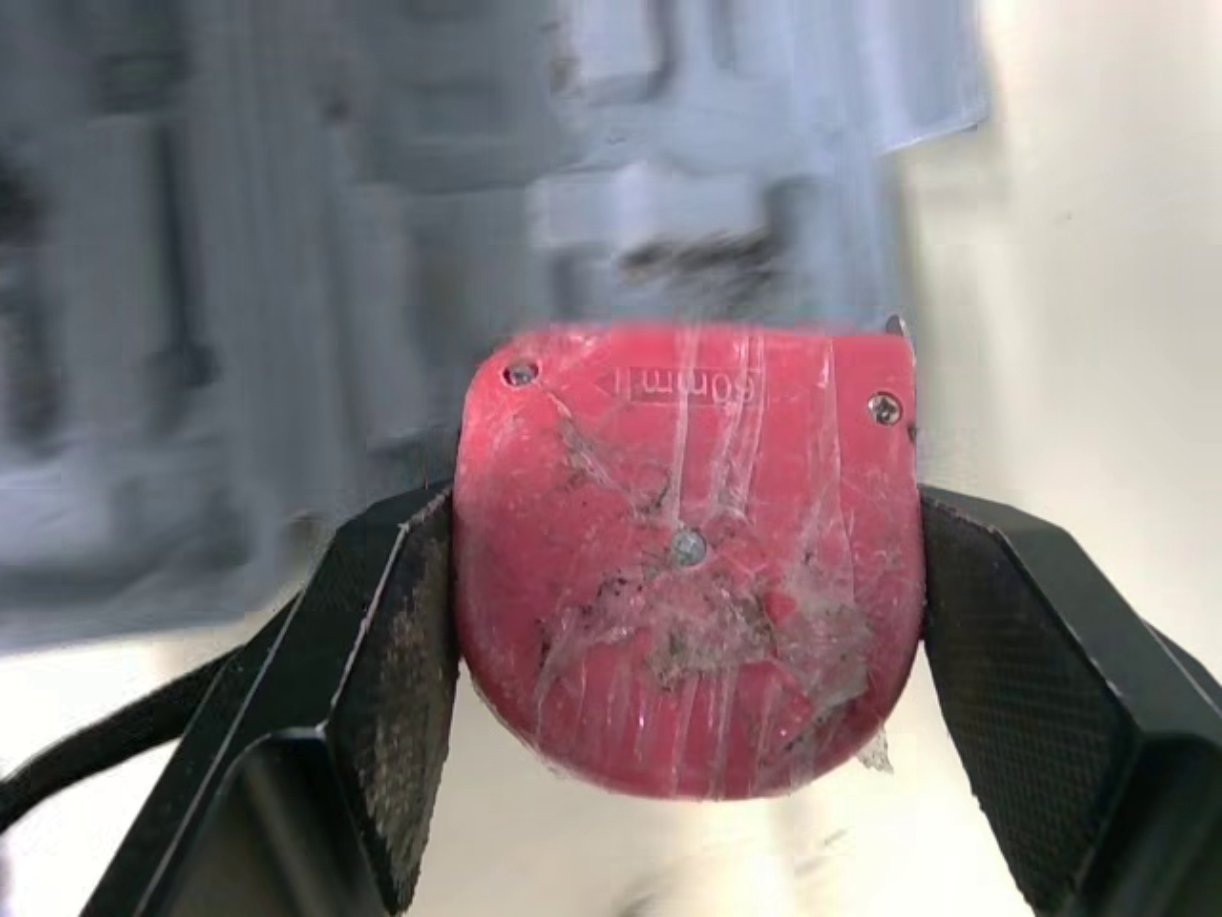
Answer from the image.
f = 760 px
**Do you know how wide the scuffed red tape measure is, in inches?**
2.2 inches

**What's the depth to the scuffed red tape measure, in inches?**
3.4 inches

